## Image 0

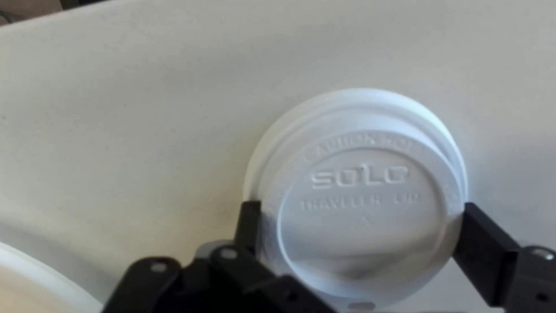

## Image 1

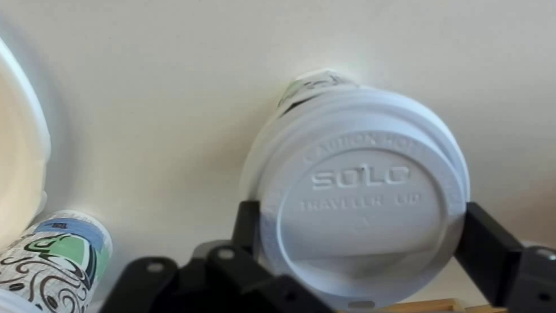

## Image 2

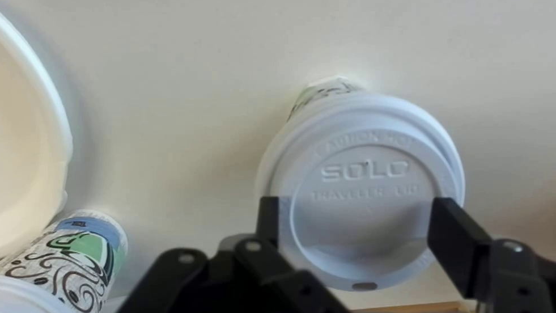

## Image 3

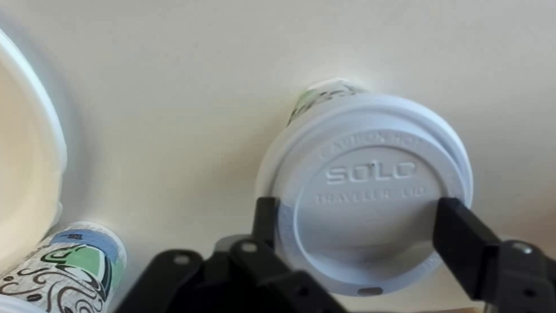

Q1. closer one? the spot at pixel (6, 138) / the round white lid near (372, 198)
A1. round white lid near (372, 198)

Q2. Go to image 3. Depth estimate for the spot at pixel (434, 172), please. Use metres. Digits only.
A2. 0.155

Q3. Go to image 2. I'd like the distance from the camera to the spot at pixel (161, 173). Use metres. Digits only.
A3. 0.323

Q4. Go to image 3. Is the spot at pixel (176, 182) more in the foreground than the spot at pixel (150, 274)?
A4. No.

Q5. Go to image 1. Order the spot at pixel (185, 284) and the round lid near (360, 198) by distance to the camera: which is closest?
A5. spot at pixel (185, 284)

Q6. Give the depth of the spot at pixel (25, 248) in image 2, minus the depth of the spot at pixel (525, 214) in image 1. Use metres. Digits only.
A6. -0.048

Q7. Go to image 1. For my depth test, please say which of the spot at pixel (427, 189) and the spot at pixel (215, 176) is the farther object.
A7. spot at pixel (215, 176)

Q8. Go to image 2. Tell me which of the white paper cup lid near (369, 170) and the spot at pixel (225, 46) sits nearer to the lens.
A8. white paper cup lid near (369, 170)

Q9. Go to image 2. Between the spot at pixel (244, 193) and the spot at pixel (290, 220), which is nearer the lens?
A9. spot at pixel (290, 220)

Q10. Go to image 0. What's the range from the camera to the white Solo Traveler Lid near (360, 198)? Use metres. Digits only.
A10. 0.148

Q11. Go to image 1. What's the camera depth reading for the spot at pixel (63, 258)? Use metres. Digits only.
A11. 0.267

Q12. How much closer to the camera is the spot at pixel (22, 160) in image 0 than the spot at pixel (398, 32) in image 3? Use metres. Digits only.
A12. 0.107

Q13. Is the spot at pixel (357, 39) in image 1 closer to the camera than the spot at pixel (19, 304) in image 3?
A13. No.

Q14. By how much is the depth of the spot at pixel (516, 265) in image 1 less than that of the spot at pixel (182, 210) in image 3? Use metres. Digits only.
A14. 0.199

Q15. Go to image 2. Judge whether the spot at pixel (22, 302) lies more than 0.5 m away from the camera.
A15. No.

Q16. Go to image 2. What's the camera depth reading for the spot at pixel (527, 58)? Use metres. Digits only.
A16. 0.282

